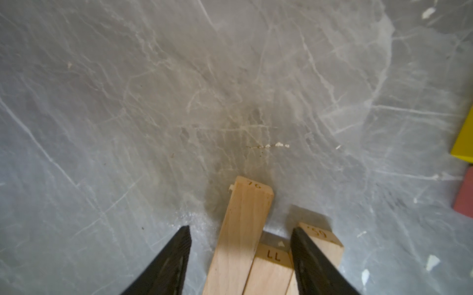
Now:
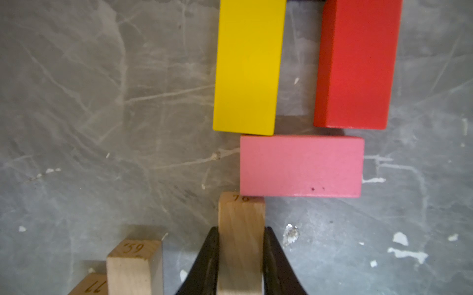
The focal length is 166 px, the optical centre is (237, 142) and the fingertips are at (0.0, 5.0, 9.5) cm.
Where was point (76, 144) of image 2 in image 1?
[313, 129]
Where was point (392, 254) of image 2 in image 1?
out of view
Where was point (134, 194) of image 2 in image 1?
[349, 188]
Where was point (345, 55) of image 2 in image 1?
out of view
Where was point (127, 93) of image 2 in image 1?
[377, 99]
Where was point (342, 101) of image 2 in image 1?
out of view
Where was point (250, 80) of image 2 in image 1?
out of view
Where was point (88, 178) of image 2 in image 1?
[312, 161]
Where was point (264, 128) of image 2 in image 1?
out of view
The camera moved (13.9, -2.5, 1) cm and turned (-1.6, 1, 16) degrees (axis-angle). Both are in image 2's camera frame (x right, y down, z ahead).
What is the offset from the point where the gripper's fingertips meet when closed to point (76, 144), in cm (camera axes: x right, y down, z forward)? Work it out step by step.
In image 1: (313, 129)
Lens distortion: small
Without the rotation = (313, 129) rotated by (1.6, -1, -16) degrees = (303, 104)
Parallax in x = 303 - 76 = 227 px
Pixels from centre = 303 - 237 = 66 px
Depth = (focal length * move right - pixels from centre * move ahead) / parallax = (166 * 13.9 - 66 * 1) / 227 = (2307.4 - 66) / 227 = 2241.4 / 227 = 9.9 cm
Right of the camera = (x - centre x) * depth / focal length = (76 - 237) * 9.9 / 166 = -9.6 cm
Down from the camera = (y - centre y) * depth / focal length = (144 - 142) * 9.9 / 166 = 0.1 cm
From the fingertips = (right, down, depth) - fingertips = (-9.6, 0.1, 9.9) - (0.0, 5.0, 9.5) = (-9.6, -4.9, 0.4) cm
Between the fingers? no
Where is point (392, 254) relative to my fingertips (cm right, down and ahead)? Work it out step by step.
In image 1: out of view, so can't triangulate
Estimated depth ~ 10.0 cm
Right of the camera ~ 9.4 cm
Down from the camera ~ 6.4 cm
From the fingertips = (right, down, depth) - fingertips = (9.4, 6.4, 10.0) - (0.0, 5.0, 9.5) = (9.4, 1.4, 0.5) cm
Between the fingers? no
